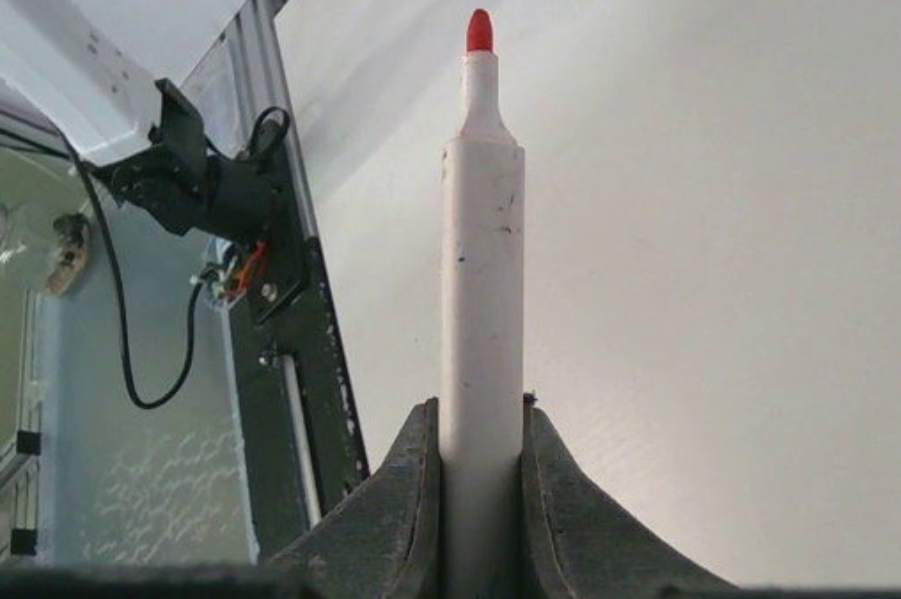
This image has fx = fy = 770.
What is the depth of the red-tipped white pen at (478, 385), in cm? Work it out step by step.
Actual span ≈ 1.1 cm
Opposite edges: (442, 385), (522, 385)
Span in pixels = 522 - 442 = 80 px
Distance from the camera = focal length × actual span / span in pixels = 770 × 1.1 / 80 = 10.6 cm
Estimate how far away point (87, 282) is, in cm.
91.6
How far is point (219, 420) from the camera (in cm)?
63.2
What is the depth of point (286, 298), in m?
0.606
